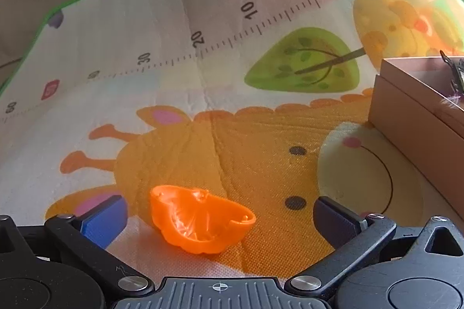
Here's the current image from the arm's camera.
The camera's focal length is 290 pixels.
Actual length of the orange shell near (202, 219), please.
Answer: 0.057 meters.
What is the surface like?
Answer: It is a pale sheet or mat printed with cartoon animals, a green leaf shape and a numbered scale.
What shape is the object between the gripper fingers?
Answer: It is a hollow, curved piece like a shell or shallow bowl, with a wavy edge.
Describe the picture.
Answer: A gripper's two fingers are on either side of a bright orange, shell-like plastic object on a mat with a cartoon giraffe print, with part of a pinkish box at the right.
